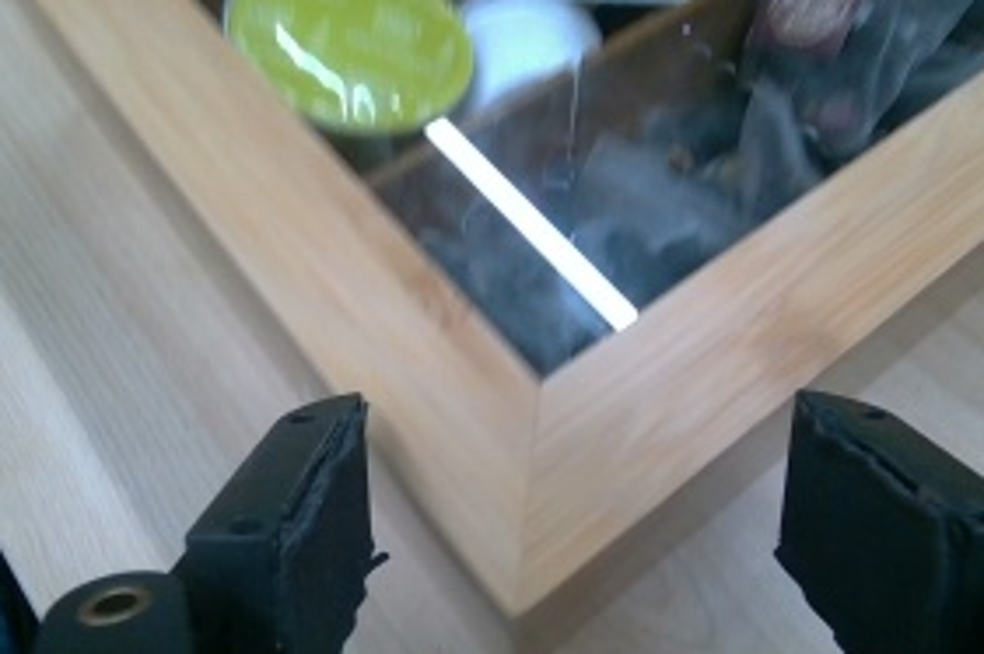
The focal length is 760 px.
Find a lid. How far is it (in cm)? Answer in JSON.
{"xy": [351, 36], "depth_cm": 16.2}
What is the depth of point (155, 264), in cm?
22.1
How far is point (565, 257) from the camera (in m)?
0.146
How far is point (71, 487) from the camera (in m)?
0.191
